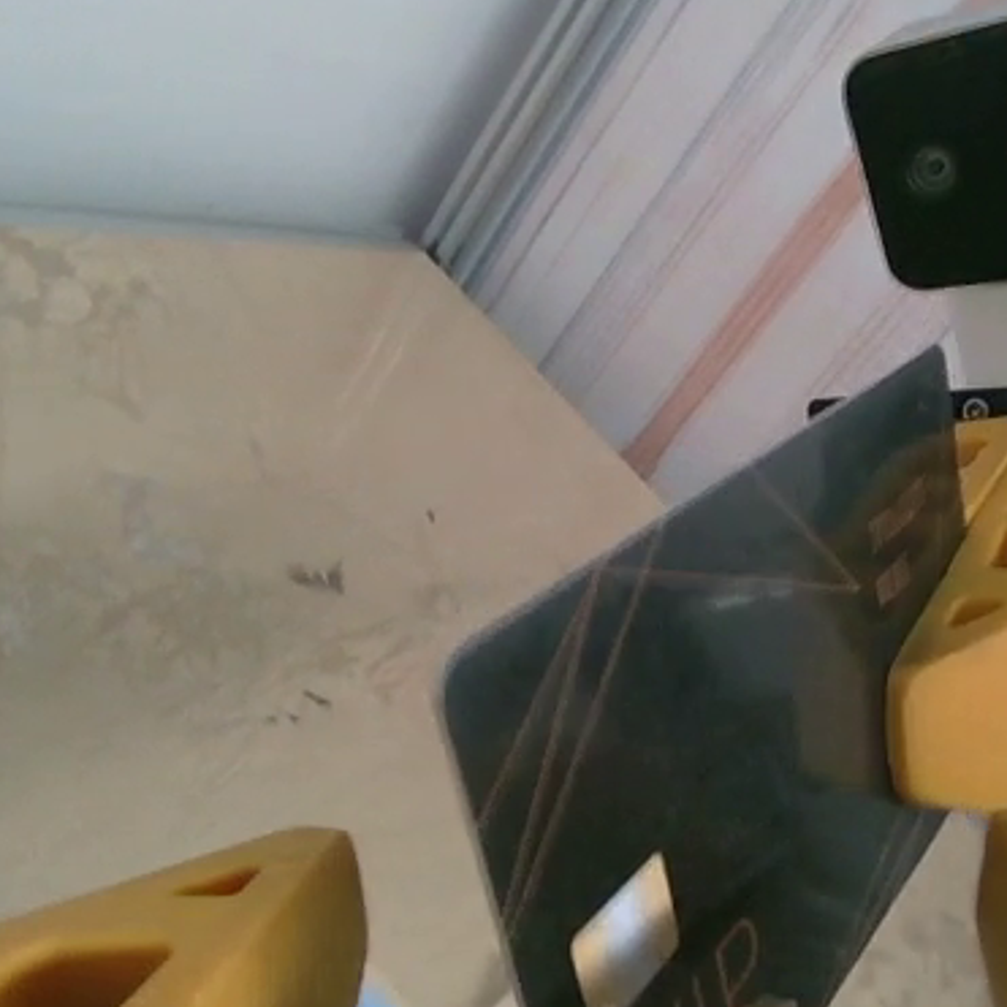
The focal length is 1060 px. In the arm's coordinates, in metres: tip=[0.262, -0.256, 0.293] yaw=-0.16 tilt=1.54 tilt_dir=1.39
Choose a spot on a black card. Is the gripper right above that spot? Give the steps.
Black card: pixel (677, 707)
Spot straight below the gripper: (660, 862)
Gap right in the image ≈ -0.009 m
Gap up in the image ≈ 0.001 m
Image right, in the arm's axes = (cos(yaw), sin(yaw)) = (cos(-0.16), sin(-0.16)) = (0.987, -0.159)
Image up, in the arm's axes = (-sin(yaw), cos(yaw)) = (0.159, 0.987)
Move = gap right × image right + gap up × image up = -0.009 × (0.987, -0.159) + 0.001 × (0.159, 0.987) = (-0.009, 0.002) m
New position = tip + move = (0.262, -0.256) + (-0.009, 0.002) = (0.253, -0.254) m
Distance to move = √((-0.009)² + 0.002²) = 0.009 m
Lined up (within 0.02 m)? 0.009 < 0.02, so yes
